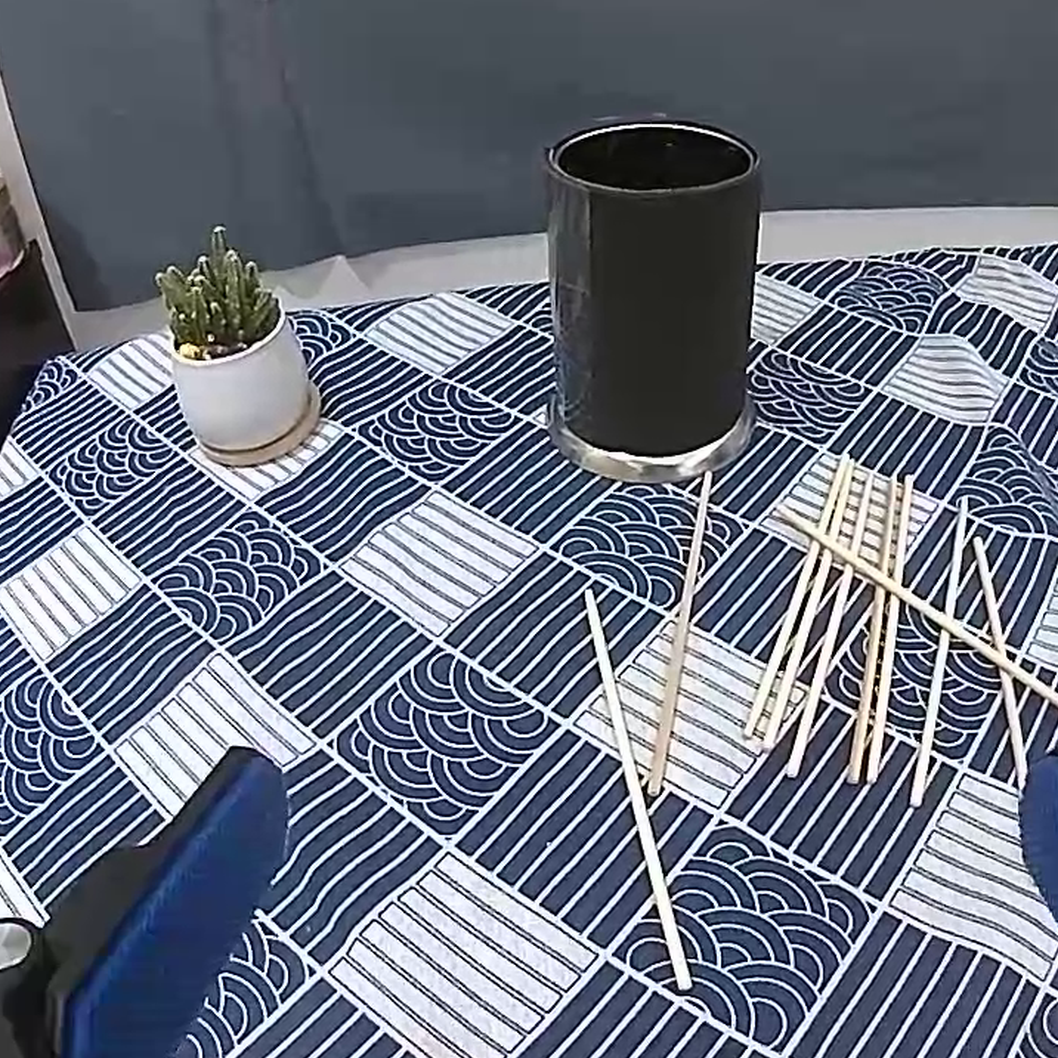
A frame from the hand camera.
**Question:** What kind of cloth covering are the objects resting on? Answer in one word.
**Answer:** Tablecloth

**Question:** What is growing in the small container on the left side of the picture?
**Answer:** A small green cactus

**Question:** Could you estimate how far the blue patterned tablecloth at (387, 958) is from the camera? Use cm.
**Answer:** Around 29.1 cm.

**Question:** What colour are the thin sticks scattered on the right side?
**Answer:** The sticks are a pale beige wood colour.

